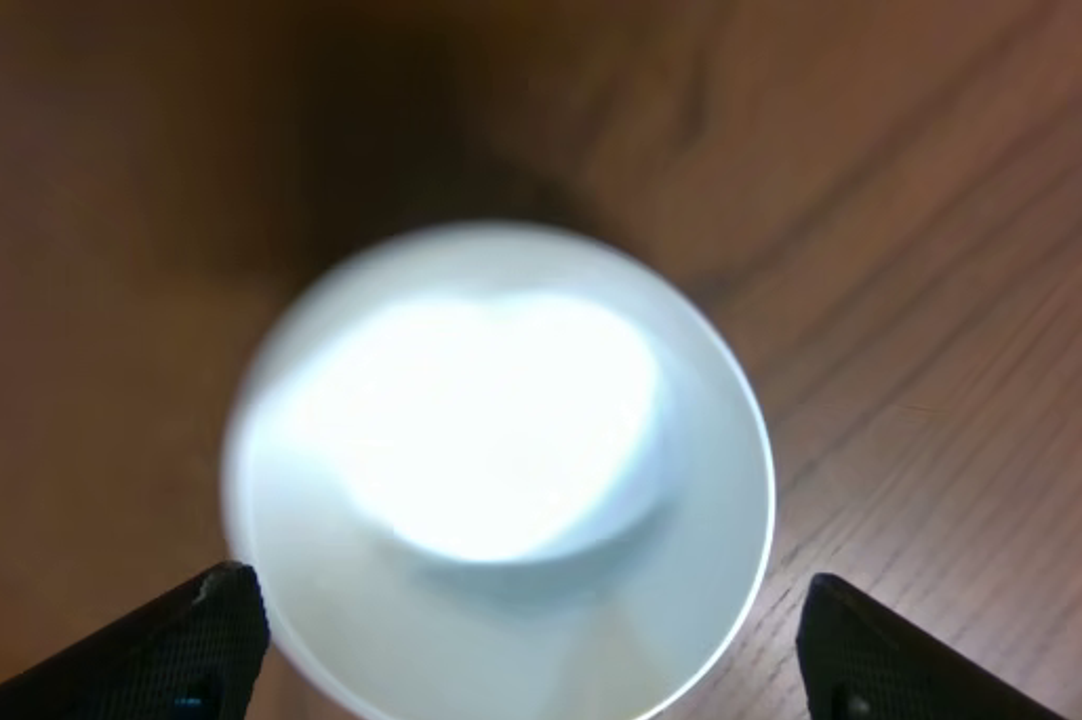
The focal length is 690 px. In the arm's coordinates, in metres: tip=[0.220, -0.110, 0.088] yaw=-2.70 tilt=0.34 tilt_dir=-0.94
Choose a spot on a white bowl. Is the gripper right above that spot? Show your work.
White bowl: pixel (508, 653)
Spot straight below the gripper: (548, 466)
Offset right in the image ≈ -0.010 m
Offset up in the image ≈ -0.046 m
Image right, in the arm's axes = (cos(yaw), sin(yaw)) = (cos(-2.70), sin(-2.70)) = (-0.904, -0.427)
Image up, in the arm's axes = (-sin(yaw), cos(yaw)) = (0.427, -0.904)
Move = offset right · image right + offset up · image up = -0.010 · (-0.904, -0.427) + (-0.046) · (0.427, -0.904) = (-0.011, 0.046) m
New position = tip + move = (0.220, -0.110) + (-0.011, 0.046) = (0.209, -0.064) m
Distance to move = √((-0.011)² + 0.046²) = 0.047 m
Lined up (within 0.02 m)? 0.047 ≥ 0.02, so no
